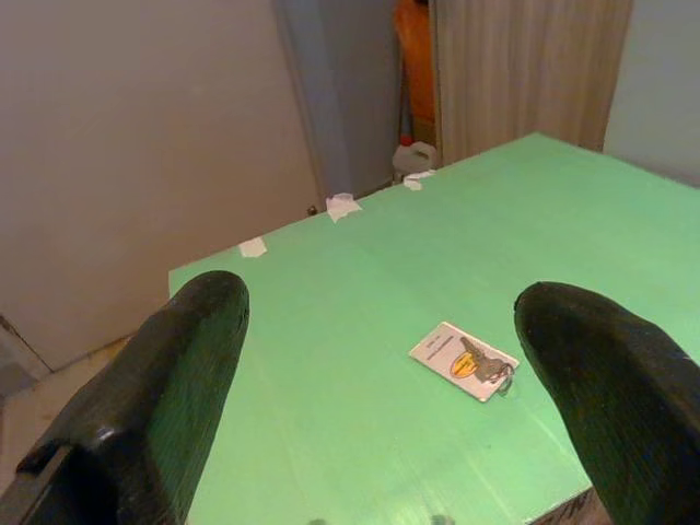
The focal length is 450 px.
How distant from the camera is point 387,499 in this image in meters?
0.296

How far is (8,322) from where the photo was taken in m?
0.990

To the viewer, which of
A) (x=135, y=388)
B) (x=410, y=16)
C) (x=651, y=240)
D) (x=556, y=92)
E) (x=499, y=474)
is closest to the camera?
(x=135, y=388)

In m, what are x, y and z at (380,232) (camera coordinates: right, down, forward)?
(0.033, -0.038, 0.560)

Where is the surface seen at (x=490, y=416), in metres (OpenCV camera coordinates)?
(0.102, 0.115, 0.330)

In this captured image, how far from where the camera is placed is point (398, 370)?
0.380 meters

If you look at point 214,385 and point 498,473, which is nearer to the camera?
point 214,385

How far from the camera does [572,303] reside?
0.084 meters

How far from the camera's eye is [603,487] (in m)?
0.074

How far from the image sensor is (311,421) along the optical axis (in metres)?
0.356

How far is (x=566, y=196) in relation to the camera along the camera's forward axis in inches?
21.67

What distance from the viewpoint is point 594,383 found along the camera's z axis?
0.075m

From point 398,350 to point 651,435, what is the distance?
340 millimetres

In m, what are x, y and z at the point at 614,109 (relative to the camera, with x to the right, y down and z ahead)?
(0.342, -0.201, 0.576)

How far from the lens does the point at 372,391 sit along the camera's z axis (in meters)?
0.369

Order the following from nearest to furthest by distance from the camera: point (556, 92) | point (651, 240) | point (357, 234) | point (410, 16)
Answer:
point (651, 240) < point (357, 234) < point (556, 92) < point (410, 16)

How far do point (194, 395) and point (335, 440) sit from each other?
29.2 centimetres

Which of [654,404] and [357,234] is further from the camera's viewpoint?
[357,234]

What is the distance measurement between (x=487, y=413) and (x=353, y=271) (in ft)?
0.737

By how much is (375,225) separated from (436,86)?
0.582 meters

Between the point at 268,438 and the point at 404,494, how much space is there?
4.62 inches

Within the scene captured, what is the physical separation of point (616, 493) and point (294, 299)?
429 millimetres

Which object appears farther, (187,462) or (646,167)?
(646,167)
